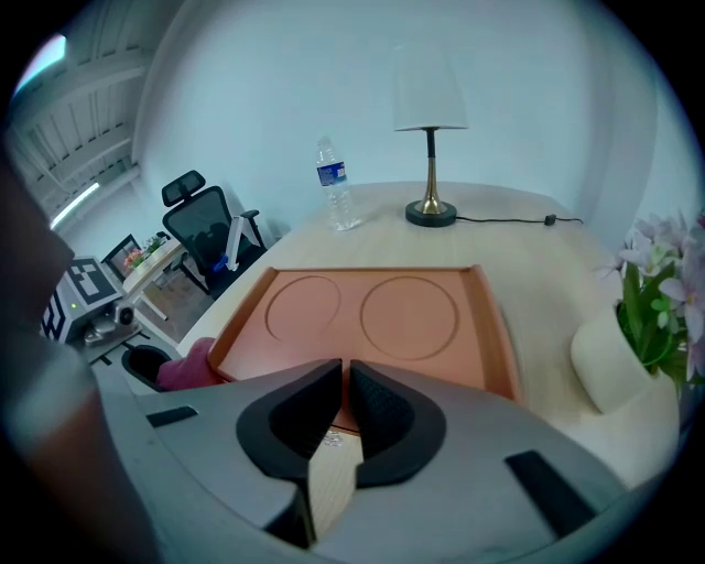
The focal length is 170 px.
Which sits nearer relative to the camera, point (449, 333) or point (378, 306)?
point (449, 333)

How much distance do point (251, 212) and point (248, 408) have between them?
123.2 centimetres

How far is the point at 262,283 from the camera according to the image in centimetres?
18.1

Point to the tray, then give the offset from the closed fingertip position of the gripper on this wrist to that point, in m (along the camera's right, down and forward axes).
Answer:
[376, 310], offset (0.029, -0.026, 0.036)

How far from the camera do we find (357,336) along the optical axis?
130mm

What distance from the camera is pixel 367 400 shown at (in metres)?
0.082

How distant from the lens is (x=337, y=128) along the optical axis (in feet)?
2.061

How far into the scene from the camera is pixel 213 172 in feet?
3.455

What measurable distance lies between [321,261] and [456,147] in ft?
2.407

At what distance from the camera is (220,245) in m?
1.110

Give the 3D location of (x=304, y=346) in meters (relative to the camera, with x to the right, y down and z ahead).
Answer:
(-0.039, 0.057, 0.132)

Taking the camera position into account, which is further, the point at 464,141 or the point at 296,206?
the point at 296,206

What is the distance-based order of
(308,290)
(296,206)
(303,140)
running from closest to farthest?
(308,290)
(303,140)
(296,206)

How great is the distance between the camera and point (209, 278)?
1054 mm

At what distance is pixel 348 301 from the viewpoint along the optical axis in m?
0.149

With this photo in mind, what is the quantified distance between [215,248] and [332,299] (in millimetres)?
1420

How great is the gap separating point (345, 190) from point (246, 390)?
15.91 inches

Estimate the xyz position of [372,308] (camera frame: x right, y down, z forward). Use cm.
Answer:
(2.0, 2.6, 14.3)
